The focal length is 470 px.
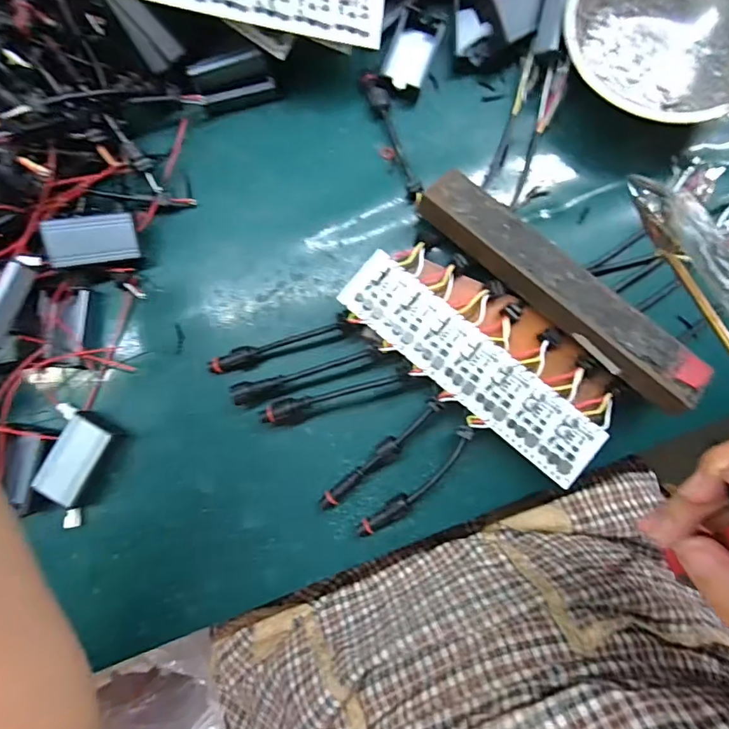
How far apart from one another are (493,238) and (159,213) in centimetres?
21.6

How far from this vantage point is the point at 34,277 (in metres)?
0.282

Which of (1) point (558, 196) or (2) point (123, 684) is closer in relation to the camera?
(1) point (558, 196)

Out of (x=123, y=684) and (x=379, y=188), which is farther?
(x=123, y=684)

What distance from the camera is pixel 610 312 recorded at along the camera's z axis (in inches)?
10.27

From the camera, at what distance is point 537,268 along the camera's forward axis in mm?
266

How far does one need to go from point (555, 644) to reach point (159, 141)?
412 mm

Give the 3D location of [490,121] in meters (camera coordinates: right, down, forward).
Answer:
(0.085, -0.165, 0.308)

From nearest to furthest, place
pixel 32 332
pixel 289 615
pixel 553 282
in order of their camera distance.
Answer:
pixel 553 282, pixel 32 332, pixel 289 615

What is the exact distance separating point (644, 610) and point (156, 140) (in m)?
0.443

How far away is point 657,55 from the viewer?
1.006 feet

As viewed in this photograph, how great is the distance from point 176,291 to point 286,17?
179mm

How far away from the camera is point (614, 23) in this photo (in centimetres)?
30.8

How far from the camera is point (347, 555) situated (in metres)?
0.292

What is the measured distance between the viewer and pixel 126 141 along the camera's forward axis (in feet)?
0.976

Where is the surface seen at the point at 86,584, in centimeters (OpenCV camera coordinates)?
(-17.2, 13.6, 30.0)

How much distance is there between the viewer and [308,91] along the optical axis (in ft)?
1.047

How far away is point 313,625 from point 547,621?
6.40 inches

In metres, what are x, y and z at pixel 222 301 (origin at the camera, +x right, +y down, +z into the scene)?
(-0.094, -0.043, 0.310)

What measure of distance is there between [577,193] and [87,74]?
32.6 cm

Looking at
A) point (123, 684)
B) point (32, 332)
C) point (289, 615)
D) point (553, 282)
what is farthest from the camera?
point (123, 684)

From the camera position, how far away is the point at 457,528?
36.9cm
